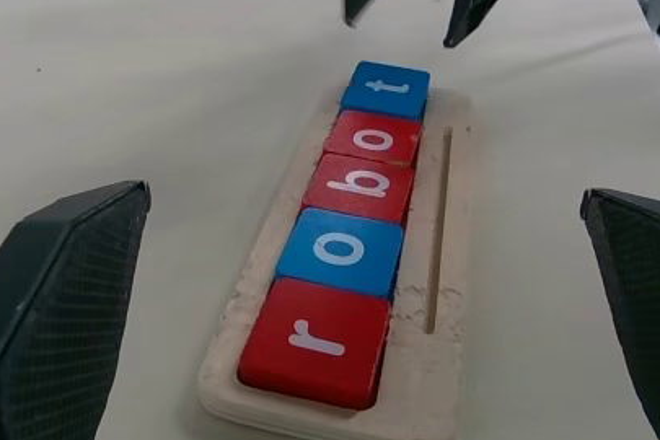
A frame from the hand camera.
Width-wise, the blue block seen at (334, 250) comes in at 3.4cm.
